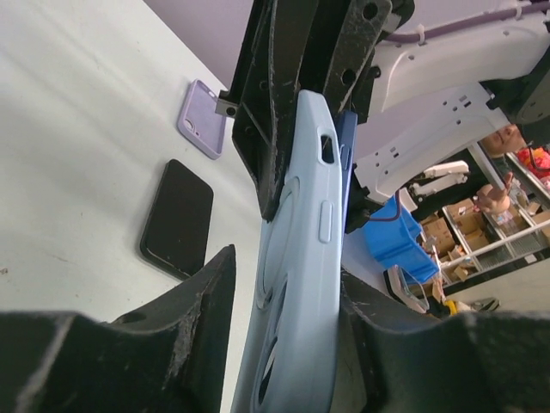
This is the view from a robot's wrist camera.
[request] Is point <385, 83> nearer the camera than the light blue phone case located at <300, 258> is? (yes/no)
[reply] no
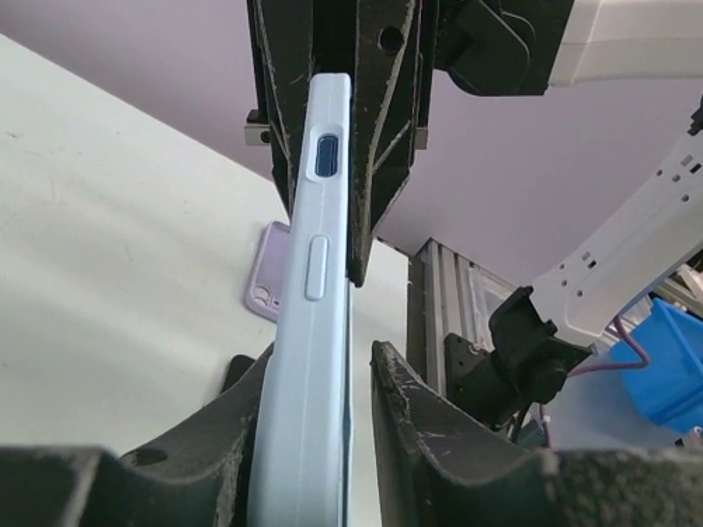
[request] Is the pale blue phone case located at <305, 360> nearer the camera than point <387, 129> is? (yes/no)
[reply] yes
